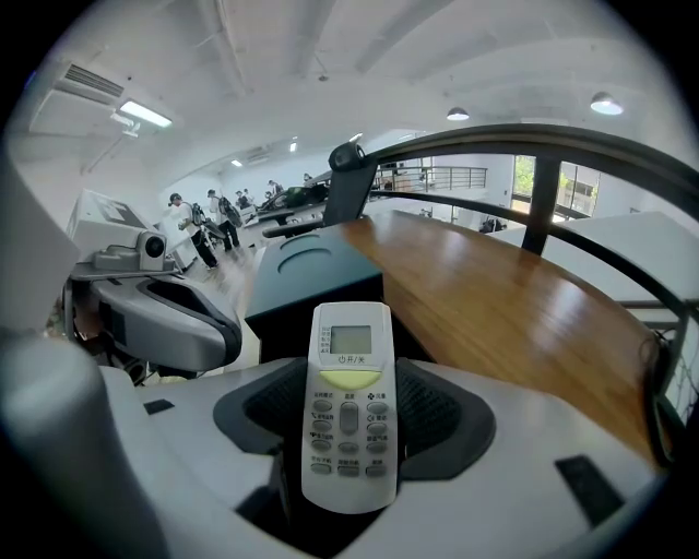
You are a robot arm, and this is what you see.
[request] What distance is the spot at pixel [372, 312] from the camera at?
A: 4.2 centimeters
B: 9.9 centimeters
C: 6.5 centimeters
D: 2.8 centimeters
[reply] B
[request] Which has the larger distance to the camera, the spot at pixel [463, 325] or the white remote control at [346, 405]?
A: the spot at pixel [463, 325]
B: the white remote control at [346, 405]
[reply] A
[request] Work out how far the spot at pixel [382, 185] is from the camera's viewpoint.
A: 197.8 centimeters
B: 431.0 centimeters
[reply] B
[request] How far off is the spot at pixel [236, 331] from whoever took this picture?
A: 13.7 centimeters
B: 7.5 centimeters
C: 25.1 centimeters
[reply] B
[request] What is the direct line distance between the white remote control at [346, 405] and the spot at pixel [382, 185]?
A: 513.2 centimeters
B: 256.6 centimeters
[reply] A
[request] How far away from the viewer does the spot at pixel [372, 392] sit?
A: 4.8 centimeters
B: 7.8 centimeters
C: 21.1 centimeters
D: 12.9 centimeters
[reply] B
